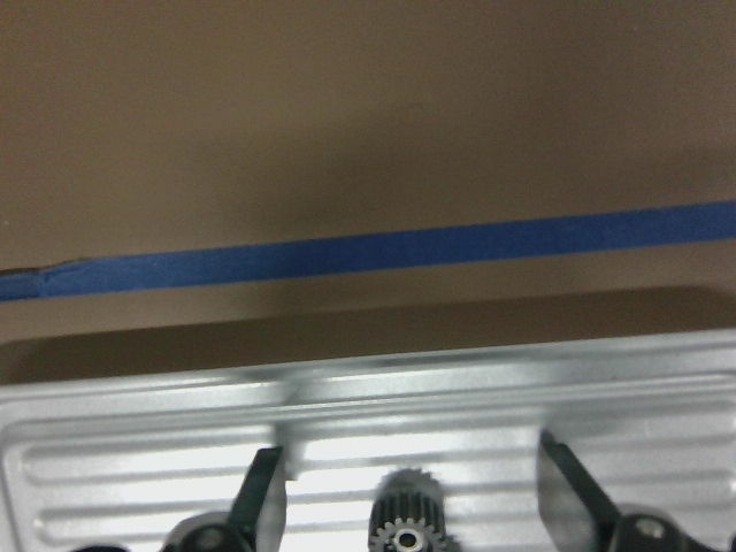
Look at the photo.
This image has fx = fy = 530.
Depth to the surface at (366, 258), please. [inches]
The camera is 5.8 inches from the surface at (366, 258).

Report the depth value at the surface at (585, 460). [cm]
Looks like 15.0 centimeters.

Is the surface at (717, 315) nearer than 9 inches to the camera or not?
Yes

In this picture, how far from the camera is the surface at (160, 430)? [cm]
15.5 centimeters.

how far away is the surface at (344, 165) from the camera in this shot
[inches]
5.6 inches.

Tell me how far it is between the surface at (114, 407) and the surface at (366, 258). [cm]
That's roughly 8.5 centimeters.

